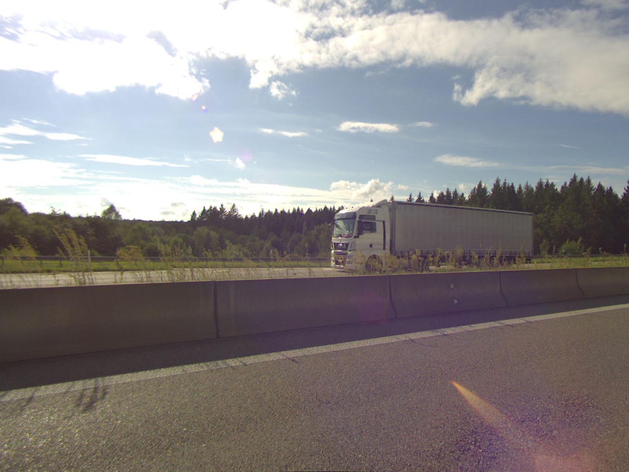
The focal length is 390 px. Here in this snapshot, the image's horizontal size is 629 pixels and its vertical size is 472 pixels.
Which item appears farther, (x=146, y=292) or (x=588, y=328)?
(x=588, y=328)

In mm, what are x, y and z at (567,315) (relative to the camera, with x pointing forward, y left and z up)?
(7716, -5175, -1555)

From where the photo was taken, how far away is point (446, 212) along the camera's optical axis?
24.5m

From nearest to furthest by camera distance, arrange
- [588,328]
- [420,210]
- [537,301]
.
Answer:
[588,328] → [537,301] → [420,210]

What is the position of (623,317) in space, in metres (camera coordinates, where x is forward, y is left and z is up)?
(7.37, -6.05, -1.53)

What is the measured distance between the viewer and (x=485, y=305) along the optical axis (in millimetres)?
8722

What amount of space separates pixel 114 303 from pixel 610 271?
14.2 m

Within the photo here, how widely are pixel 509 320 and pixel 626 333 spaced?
1.77m

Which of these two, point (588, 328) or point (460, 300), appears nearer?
point (588, 328)

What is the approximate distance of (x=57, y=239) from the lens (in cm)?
8082

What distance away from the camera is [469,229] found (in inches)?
1006

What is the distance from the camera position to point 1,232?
2835 inches

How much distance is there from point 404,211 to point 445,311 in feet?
50.9

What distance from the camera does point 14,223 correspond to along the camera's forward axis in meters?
75.4

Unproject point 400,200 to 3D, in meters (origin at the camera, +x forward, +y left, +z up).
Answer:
(22.92, -5.16, 2.06)

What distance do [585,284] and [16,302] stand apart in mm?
13404

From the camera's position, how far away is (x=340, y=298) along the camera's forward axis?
7232mm

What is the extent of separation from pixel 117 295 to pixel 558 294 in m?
10.7

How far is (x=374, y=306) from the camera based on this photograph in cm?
742

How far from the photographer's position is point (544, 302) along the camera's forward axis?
366 inches

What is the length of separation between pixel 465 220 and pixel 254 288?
21847 mm

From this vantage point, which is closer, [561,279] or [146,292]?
[146,292]

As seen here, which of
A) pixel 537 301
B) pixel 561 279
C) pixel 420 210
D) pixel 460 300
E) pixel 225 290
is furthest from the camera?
pixel 420 210
